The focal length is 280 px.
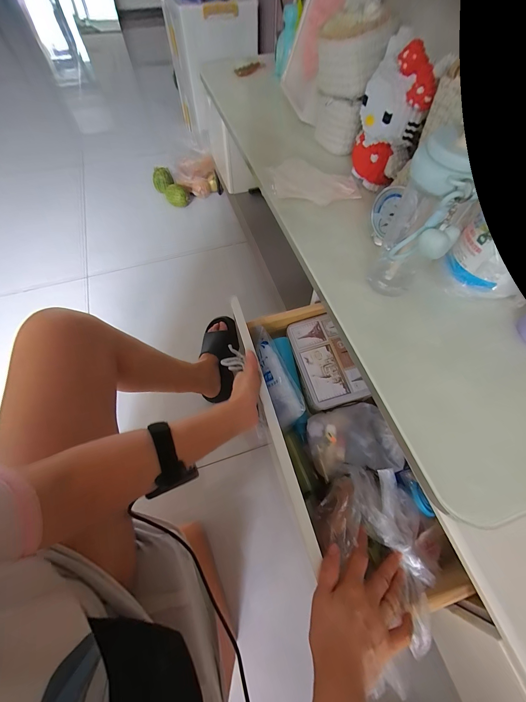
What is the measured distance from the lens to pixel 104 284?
1.089 meters

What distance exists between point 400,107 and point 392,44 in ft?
0.390

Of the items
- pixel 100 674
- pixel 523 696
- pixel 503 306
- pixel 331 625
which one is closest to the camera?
pixel 100 674

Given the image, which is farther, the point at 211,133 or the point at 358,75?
the point at 211,133

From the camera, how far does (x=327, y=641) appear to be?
0.277 meters

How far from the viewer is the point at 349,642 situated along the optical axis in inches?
10.84

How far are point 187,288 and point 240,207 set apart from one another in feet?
1.232

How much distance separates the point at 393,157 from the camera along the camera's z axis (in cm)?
52.1

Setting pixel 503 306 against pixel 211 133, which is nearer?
pixel 503 306

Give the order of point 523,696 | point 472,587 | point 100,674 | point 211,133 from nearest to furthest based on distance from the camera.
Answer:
point 100,674 < point 472,587 < point 523,696 < point 211,133

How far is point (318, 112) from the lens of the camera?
633 millimetres

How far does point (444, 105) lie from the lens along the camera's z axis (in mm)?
375

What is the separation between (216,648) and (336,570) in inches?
10.75

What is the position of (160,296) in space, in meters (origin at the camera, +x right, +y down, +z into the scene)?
(-0.427, -0.226, 1.148)

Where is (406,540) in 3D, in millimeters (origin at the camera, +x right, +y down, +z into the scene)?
(196, 259, 377)

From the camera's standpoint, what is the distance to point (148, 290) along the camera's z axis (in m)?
1.134

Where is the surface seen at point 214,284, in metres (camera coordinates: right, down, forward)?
(-0.202, -0.273, 1.137)

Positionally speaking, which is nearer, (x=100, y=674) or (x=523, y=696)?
(x=100, y=674)

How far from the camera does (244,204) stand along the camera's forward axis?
3.357 ft

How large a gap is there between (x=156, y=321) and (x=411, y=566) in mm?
1115

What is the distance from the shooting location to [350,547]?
0.349 metres

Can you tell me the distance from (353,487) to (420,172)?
41.4cm

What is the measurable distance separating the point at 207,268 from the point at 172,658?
3.504ft
